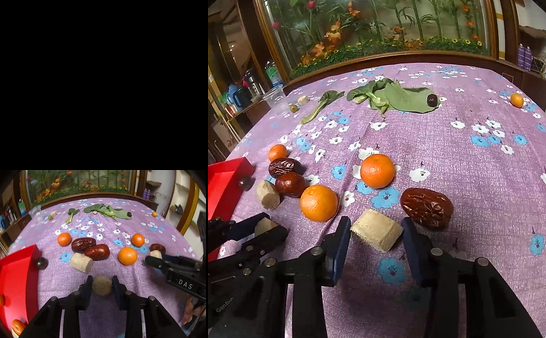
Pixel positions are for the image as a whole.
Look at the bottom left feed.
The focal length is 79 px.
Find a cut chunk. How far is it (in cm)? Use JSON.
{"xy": [81, 262], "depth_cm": 11.9}
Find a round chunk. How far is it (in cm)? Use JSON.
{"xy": [102, 285], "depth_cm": 10.4}
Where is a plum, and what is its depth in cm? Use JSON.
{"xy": [41, 263], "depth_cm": 12.4}
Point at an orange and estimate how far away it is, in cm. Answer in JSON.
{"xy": [64, 239], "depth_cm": 16.0}
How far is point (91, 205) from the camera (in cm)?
36.9
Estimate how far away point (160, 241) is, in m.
0.20
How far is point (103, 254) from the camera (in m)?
0.14
